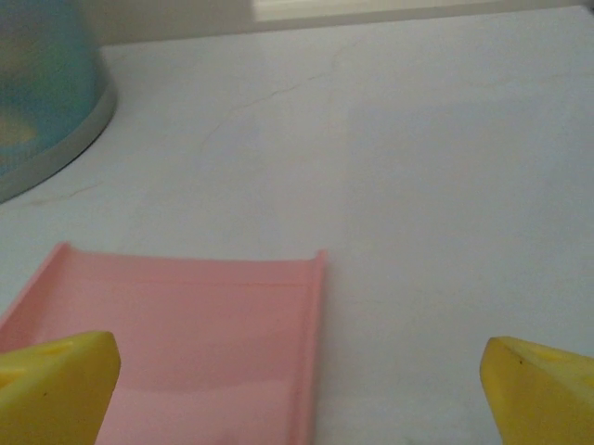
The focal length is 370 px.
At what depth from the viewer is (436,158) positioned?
0.231 m

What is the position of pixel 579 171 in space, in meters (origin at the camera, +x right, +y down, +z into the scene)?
(0.168, -0.030, 0.213)

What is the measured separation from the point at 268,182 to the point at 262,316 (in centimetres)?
9.1

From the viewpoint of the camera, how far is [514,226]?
192 millimetres

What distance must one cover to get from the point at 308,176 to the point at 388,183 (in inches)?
1.93

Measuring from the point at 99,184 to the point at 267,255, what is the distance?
13.4 centimetres

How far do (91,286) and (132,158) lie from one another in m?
0.105

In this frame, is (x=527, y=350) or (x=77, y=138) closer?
(x=527, y=350)

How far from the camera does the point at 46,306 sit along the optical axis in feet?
0.607

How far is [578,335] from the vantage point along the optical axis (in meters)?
0.154

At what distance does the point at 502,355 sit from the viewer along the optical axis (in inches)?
3.40

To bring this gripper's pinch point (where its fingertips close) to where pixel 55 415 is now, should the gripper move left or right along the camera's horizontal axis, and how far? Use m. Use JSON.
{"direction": "left", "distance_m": 0.050}

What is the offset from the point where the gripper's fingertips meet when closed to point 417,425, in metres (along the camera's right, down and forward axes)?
(0.045, 0.043, 0.044)

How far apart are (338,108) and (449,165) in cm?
9.5

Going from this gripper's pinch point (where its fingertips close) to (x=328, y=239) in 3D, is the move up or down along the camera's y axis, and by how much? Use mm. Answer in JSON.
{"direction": "up", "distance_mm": 24}

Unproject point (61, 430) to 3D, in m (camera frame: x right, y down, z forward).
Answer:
(-0.049, 0.043, 0.075)

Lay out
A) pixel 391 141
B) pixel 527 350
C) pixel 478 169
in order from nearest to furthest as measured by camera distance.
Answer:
1. pixel 527 350
2. pixel 478 169
3. pixel 391 141

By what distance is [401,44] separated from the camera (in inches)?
13.04

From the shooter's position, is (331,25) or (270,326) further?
(331,25)

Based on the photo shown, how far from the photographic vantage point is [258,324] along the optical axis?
6.66 inches

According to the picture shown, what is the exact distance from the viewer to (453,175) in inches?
8.64

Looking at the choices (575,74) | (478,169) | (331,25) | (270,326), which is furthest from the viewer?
(331,25)

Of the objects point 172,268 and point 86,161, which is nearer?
point 172,268

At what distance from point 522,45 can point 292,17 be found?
0.225 metres

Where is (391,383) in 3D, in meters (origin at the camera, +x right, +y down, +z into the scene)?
(0.039, 0.066, 0.148)

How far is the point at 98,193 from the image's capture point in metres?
0.237

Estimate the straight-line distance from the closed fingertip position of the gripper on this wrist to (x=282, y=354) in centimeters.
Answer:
7.0
